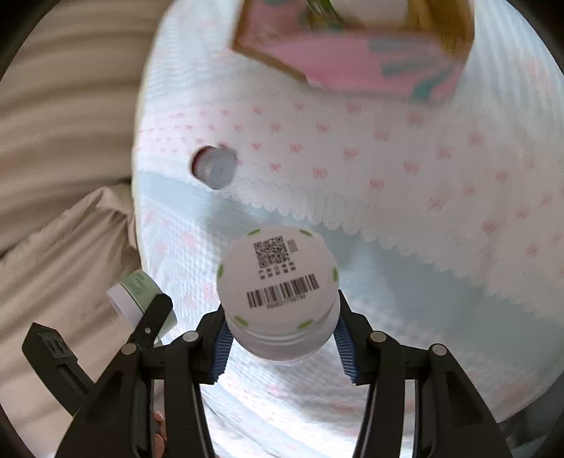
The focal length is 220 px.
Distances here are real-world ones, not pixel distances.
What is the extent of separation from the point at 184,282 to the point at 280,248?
43.1 centimetres

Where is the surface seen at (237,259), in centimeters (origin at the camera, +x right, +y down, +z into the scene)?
(-1.8, 0.8, 8.5)

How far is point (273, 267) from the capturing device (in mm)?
80

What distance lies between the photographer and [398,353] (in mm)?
63

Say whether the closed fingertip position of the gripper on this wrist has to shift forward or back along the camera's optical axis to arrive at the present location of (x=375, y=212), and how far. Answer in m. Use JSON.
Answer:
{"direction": "forward", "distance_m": 0.069}

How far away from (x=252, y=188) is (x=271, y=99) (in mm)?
119

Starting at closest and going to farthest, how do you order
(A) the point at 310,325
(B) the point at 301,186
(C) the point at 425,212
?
(A) the point at 310,325, (C) the point at 425,212, (B) the point at 301,186

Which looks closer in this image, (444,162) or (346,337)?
(346,337)

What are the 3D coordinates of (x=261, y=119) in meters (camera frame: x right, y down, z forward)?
(-0.025, -0.148, 0.238)

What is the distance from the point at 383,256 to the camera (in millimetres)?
204

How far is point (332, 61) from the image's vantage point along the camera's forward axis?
0.137 metres

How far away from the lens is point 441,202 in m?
0.155

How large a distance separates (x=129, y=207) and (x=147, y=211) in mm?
158

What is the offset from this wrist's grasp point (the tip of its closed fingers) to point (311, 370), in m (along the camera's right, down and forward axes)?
(0.046, 0.176, 0.170)

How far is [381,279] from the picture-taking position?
8.29 inches

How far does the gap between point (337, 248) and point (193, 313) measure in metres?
0.397

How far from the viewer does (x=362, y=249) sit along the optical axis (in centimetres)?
21.6

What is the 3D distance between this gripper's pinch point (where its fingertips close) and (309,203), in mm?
135

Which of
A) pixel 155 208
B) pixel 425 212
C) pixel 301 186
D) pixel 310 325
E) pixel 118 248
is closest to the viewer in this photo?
pixel 310 325

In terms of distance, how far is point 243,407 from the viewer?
487 mm

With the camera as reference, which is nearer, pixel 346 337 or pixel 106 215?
pixel 346 337

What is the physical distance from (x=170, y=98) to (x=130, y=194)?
378 mm

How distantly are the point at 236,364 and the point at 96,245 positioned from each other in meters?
0.578

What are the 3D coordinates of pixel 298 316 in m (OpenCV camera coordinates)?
(0.005, 0.026, 0.069)

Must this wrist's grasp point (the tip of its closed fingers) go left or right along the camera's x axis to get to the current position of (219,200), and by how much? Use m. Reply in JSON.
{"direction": "left", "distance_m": 0.096}

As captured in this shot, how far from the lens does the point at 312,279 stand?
7.7cm
